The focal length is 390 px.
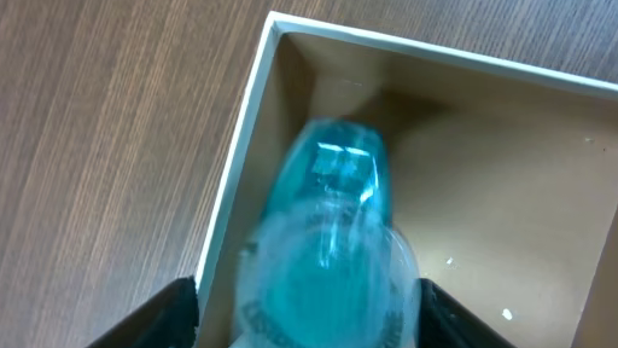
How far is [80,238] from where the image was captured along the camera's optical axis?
0.920ft

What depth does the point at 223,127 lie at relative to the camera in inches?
10.00

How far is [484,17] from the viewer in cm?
21.9

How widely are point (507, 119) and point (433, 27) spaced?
0.220 feet

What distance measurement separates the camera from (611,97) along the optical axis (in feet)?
0.407

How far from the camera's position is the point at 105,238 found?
0.907 ft

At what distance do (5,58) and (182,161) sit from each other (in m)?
0.163

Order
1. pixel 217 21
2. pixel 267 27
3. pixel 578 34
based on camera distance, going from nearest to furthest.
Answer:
pixel 267 27
pixel 578 34
pixel 217 21

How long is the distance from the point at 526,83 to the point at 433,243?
0.404 ft

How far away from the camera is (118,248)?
275mm

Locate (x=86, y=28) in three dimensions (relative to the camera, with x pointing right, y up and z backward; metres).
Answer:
(-0.157, 0.103, -0.269)

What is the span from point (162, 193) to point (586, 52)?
0.883 feet

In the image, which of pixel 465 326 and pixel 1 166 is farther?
pixel 1 166

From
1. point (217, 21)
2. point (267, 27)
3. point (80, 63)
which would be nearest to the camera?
point (267, 27)

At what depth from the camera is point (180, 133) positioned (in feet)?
0.854

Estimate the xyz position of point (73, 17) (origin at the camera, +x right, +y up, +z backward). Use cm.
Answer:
(-16.8, 11.1, -27.1)

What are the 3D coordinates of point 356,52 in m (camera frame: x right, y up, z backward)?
(0.018, 0.046, -0.148)

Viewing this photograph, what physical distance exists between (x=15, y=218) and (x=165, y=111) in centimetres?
14.8

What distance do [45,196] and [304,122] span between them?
0.202 meters

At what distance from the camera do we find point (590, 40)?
210 millimetres

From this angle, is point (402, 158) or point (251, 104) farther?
point (402, 158)

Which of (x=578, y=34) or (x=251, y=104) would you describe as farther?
(x=578, y=34)

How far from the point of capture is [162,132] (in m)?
0.263
